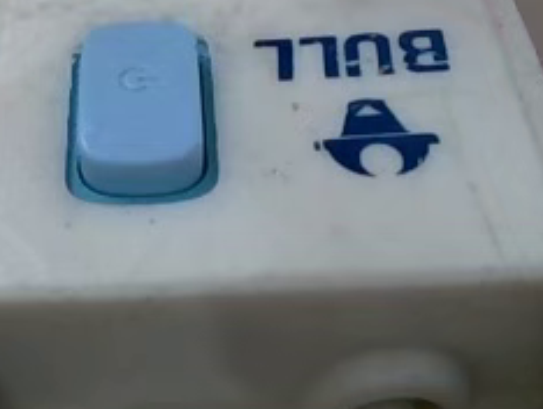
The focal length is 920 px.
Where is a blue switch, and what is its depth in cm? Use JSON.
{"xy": [140, 117], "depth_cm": 7.4}
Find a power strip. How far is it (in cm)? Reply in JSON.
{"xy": [263, 191], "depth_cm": 7.3}
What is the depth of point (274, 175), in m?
0.07
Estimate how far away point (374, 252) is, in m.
0.07
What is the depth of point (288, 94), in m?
0.08
